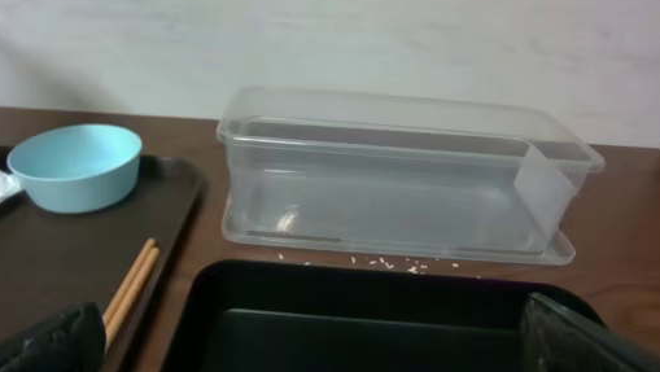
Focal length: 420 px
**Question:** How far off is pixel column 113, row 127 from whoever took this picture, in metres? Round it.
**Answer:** about 0.43 m

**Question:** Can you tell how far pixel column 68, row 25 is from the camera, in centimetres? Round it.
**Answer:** about 53 cm

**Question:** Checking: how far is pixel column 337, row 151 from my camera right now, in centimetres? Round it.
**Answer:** about 33 cm

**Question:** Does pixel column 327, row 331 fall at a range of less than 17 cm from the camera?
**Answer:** no

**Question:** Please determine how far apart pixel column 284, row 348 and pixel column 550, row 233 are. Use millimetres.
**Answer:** about 270 mm

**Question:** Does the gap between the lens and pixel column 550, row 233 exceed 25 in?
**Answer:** no

